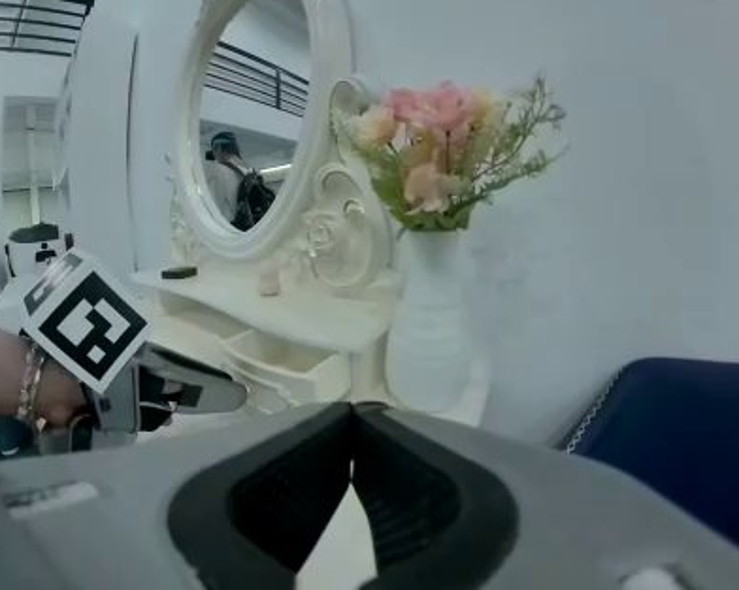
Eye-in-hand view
### Quick one: depth of the point at [479, 95]?
165 millimeters

### Estimate the distance that separates the point at [394, 8] and the point at [479, 95].
320 millimeters

### Distance of the point at [340, 87] relative to the point at [568, 140]?
310 millimeters

### Not the pixel distance, the real one: how far is the point at [178, 319] from the point at [174, 306]?
40 millimeters

